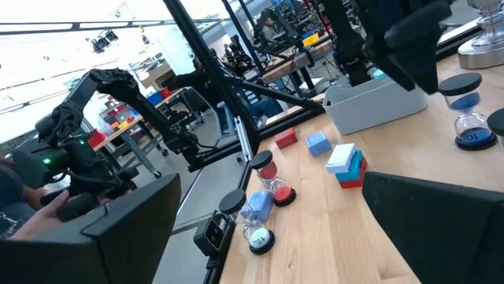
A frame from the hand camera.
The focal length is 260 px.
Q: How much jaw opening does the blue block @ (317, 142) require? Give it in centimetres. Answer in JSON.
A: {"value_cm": 4}
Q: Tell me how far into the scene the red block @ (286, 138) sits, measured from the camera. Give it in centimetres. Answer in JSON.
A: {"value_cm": 69}
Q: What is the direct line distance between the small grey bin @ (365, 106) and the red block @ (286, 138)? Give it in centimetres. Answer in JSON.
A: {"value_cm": 23}
